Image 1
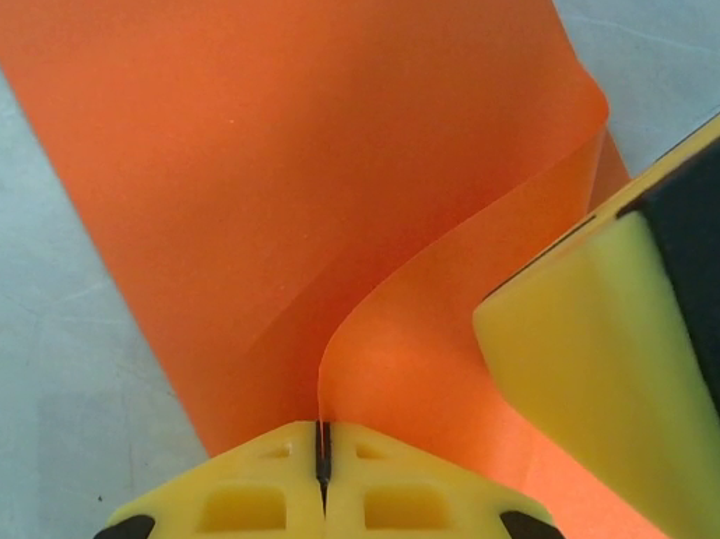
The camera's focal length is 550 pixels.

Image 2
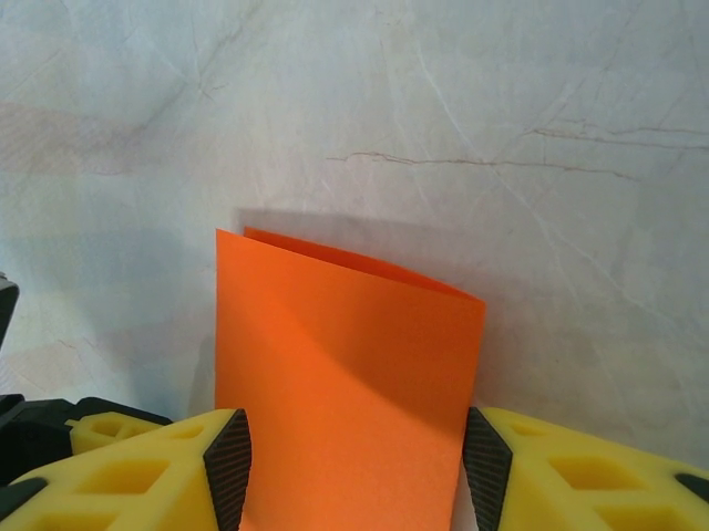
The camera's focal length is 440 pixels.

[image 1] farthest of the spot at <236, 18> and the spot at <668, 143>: spot at <668, 143>
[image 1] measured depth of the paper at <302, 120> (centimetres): 9
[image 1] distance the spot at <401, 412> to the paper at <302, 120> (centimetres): 5
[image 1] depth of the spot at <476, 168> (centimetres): 10
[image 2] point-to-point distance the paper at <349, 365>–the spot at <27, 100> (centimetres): 27
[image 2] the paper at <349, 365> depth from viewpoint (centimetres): 12
